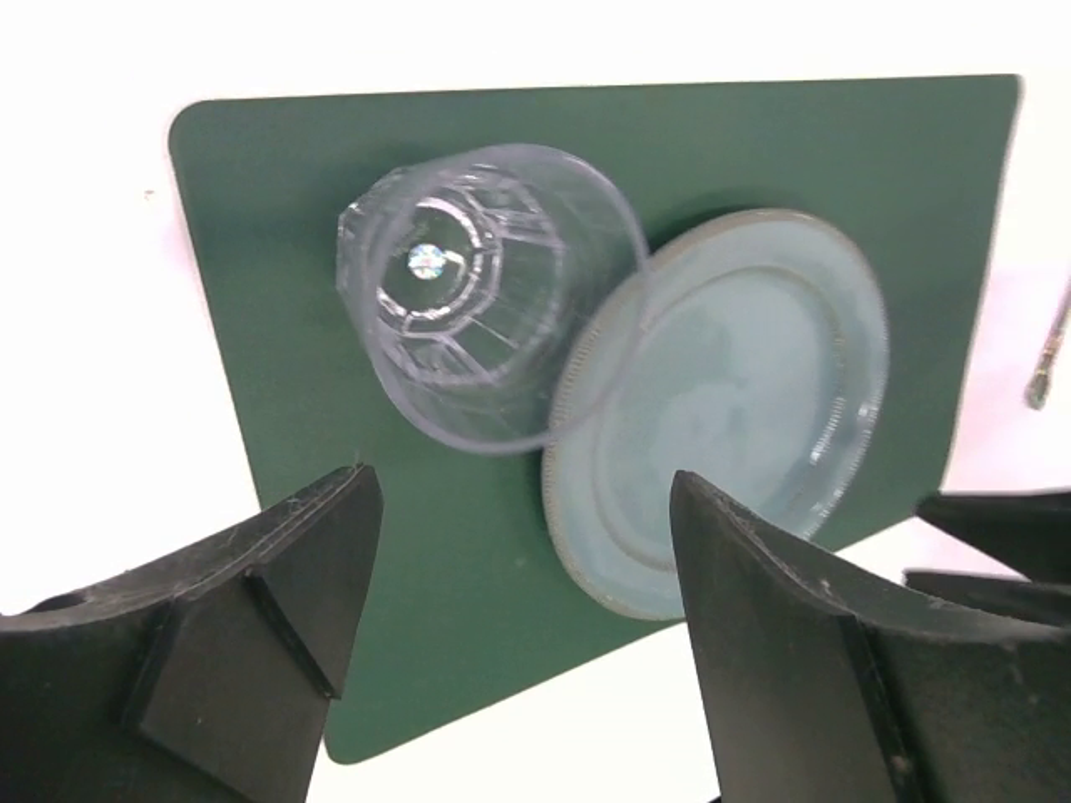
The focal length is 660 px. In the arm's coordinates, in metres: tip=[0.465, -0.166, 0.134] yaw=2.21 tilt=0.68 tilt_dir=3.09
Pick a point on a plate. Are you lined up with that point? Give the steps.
Plate: at (753, 388)
Where the gripper would land if lowered vertically: (388, 342)
Offset right in the image ≈ 0.189 m
Offset up in the image ≈ -0.049 m
Image right, in the arm's axes = (cos(yaw), sin(yaw)) = (cos(2.21), sin(2.21)) = (-0.597, 0.803)
Image up, in the arm's axes = (-sin(yaw), cos(yaw)) = (-0.803, -0.597)
Move = offset right × image right + offset up × image up = 0.189 × (-0.597, 0.803) + (-0.049) × (-0.803, -0.597) = (-0.073, 0.181) m
Target = tip + move = (0.465, -0.166) + (-0.073, 0.181) = (0.392, 0.015) m
Length of the move = √((-0.073)² + 0.181²) = 0.195 m
Lined up (within 0.02 m)? 0.195 ≥ 0.02, so no
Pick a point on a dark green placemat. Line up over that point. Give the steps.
Dark green placemat: at (477, 618)
Where the gripper would land if lowered vertically: (388, 342)
Offset right in the image ≈ 0.033 m
Offset up in the image ≈ -0.147 m
Image right, in the arm's axes = (cos(yaw), sin(yaw)) = (cos(2.21), sin(2.21)) = (-0.597, 0.803)
Image up, in the arm's axes = (-sin(yaw), cos(yaw)) = (-0.803, -0.597)
Move = offset right × image right + offset up × image up = 0.033 × (-0.597, 0.803) + (-0.147) × (-0.803, -0.597) = (0.098, 0.114) m
Target = tip + move = (0.465, -0.166) + (0.098, 0.114) = (0.563, -0.052) m
Length of the move = √(0.098² + 0.114²) = 0.150 m
Lined up to begin with (within 0.02 m)? 0.150 ≥ 0.02, so no
